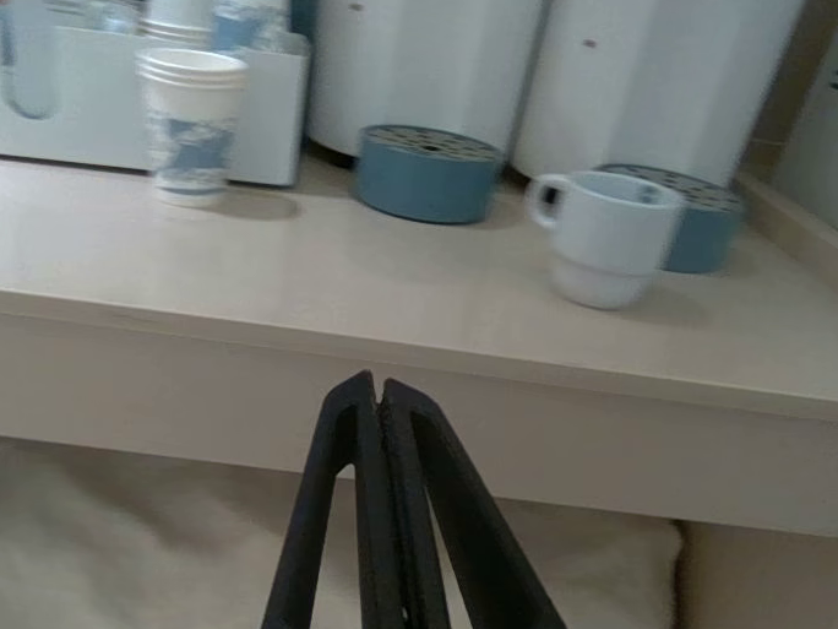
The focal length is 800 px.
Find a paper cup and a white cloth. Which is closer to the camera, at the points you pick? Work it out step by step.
Paper cup: at (191, 80), depth ≈ 54.9 cm
White cloth: at (115, 546), depth ≈ 73.9 cm
Depths: 54.9 < 73.9
Closer: paper cup
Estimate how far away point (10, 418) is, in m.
0.501
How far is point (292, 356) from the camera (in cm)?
46.4
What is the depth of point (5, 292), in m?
0.448
